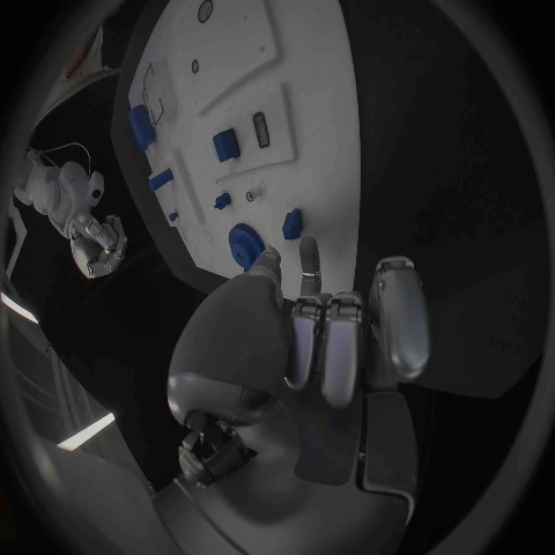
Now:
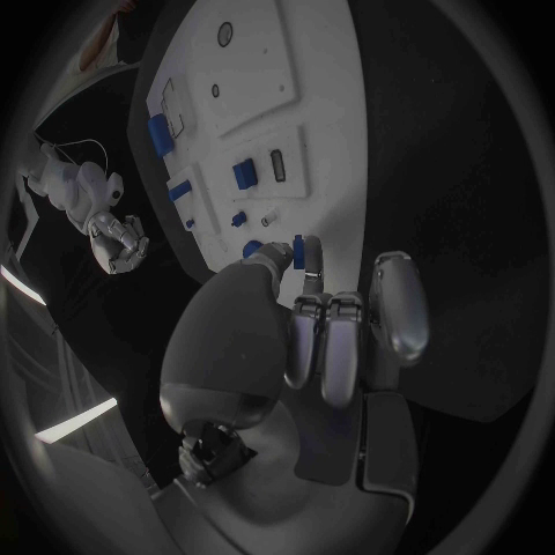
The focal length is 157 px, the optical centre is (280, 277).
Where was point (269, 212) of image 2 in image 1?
[255, 186]
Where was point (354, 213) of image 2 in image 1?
[348, 172]
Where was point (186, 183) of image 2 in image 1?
[167, 171]
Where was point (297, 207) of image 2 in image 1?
[284, 175]
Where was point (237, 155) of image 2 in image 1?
[218, 128]
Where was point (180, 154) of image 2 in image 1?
[162, 143]
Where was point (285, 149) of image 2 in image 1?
[267, 110]
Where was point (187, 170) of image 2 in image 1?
[168, 157]
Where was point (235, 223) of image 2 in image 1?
[218, 205]
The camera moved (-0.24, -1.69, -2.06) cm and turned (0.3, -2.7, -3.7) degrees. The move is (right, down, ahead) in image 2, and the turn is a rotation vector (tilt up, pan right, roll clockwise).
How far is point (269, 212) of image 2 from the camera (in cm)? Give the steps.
Same point in image 1: (255, 186)
Lens distortion: too large to triangulate
Estimated depth ≈ 17.5 cm
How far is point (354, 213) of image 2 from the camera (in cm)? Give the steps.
Same point in image 1: (348, 172)
Lens distortion: too large to triangulate
Estimated depth ≈ 12.3 cm
